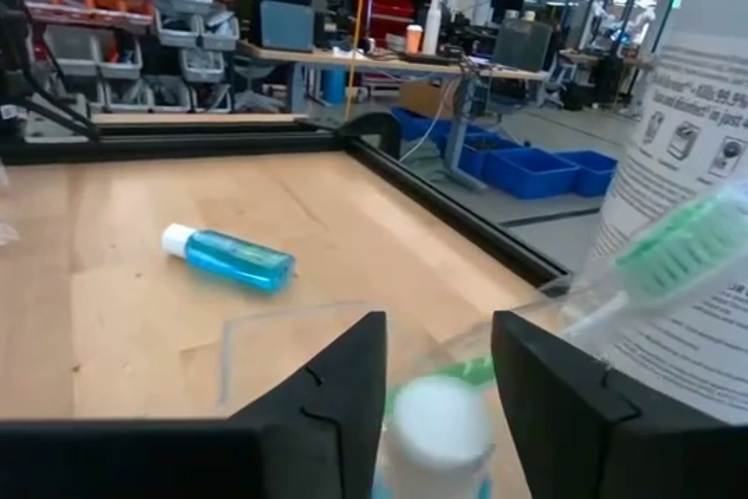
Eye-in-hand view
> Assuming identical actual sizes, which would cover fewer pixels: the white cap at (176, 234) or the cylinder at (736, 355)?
the white cap
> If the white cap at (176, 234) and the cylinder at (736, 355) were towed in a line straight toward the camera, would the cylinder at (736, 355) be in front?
yes
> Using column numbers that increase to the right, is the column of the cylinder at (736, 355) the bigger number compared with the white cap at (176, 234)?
yes
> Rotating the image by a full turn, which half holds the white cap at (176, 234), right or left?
left
